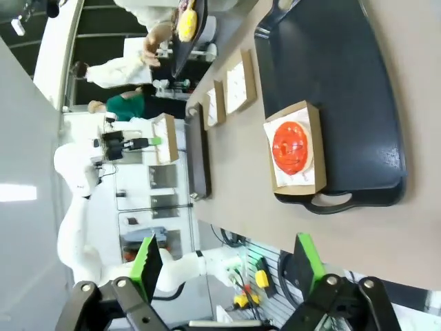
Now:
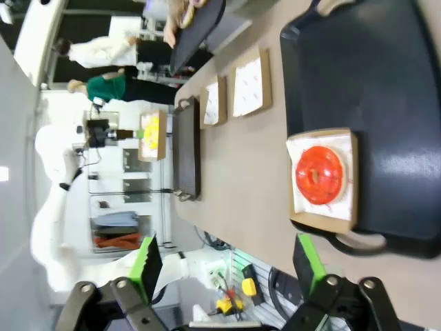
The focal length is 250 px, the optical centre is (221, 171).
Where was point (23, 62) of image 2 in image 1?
[42, 86]
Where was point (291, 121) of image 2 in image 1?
[267, 107]
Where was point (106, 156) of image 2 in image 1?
[132, 173]
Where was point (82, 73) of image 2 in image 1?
[101, 94]
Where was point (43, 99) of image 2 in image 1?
[65, 122]
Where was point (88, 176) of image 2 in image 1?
[116, 194]
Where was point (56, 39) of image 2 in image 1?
[73, 63]
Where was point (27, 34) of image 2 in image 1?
[45, 61]
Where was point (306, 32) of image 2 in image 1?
[274, 27]
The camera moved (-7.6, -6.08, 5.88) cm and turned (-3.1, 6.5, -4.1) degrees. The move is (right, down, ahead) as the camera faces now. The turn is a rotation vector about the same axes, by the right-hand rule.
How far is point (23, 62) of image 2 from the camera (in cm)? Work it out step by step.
In image 1: (42, 86)
Lens distortion: too large to triangulate
Estimated depth ≈ 310.5 cm
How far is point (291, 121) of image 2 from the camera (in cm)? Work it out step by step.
In image 1: (267, 107)
Lens distortion: small
Without the rotation = (267, 107) rotated by (3.1, -6.5, 4.1) degrees = (244, 96)
Disparity in x = 244 - 291 = -47 px
Pixels from centre = 244 - 221 = 23 px
Depth = (focal length * move right - pixels from centre * move ahead) / disparity = (250 * (-7.6) - 23 * 5.88) / (-47) = (-1900 - 135.24) / (-47) = -2035.24 / (-47) = 43.3 cm
